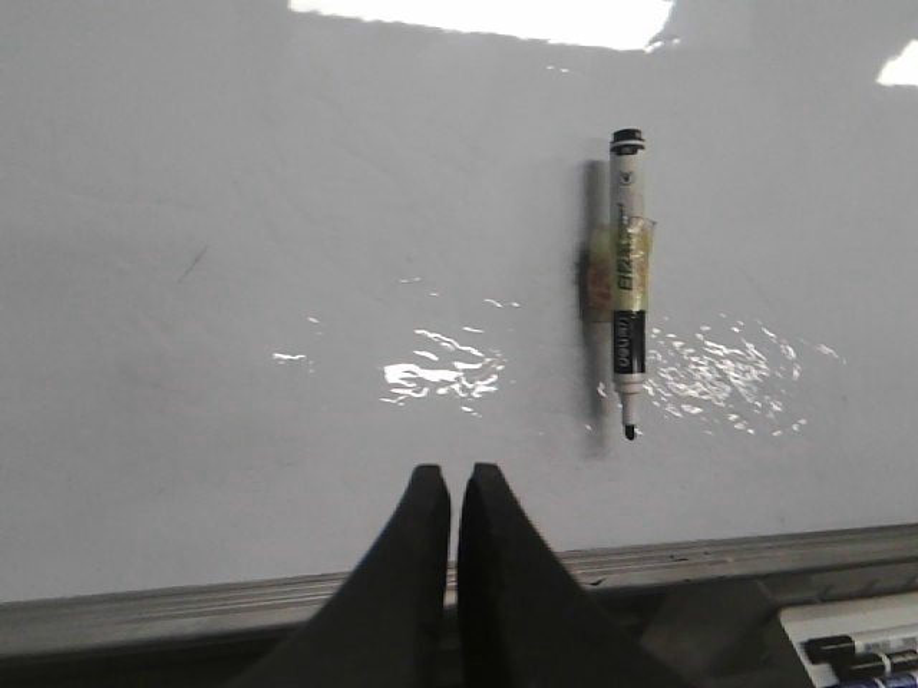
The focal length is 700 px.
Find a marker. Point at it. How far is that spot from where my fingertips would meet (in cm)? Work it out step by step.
Where the fingertips would meet: pixel (457, 516), depth: about 11.6 cm
Marker: pixel (633, 228), depth: about 30.9 cm
Forward = object depth - fingertip depth = 30.9 - 11.6 = 19.3 cm
Right of the fingertips: about 7.6 cm
Down from the fingertips: about -7.1 cm
Total distance = sqrt(forward^2 + right^2 + down^2) = sqrt(19.3^2 + 7.6^2 + (-7.1)^2) = 21.9 cm
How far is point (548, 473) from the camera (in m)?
0.327
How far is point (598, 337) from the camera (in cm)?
33.5
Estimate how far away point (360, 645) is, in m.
0.066
